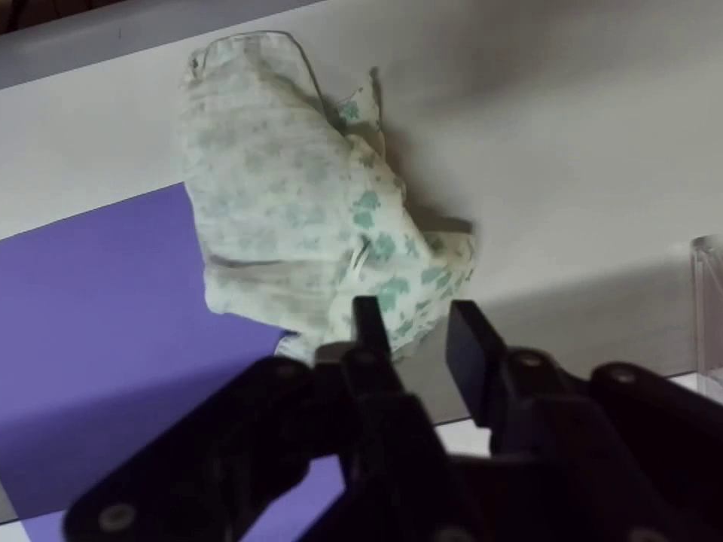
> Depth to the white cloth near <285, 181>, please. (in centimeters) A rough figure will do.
around 36 cm
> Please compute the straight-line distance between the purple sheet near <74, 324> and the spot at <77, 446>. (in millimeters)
around 97 mm
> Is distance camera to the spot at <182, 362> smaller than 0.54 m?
yep
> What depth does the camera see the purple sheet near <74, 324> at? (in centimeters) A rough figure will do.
around 38 cm
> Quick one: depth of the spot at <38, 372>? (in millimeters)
around 389 mm
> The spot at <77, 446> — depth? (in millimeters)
around 404 mm
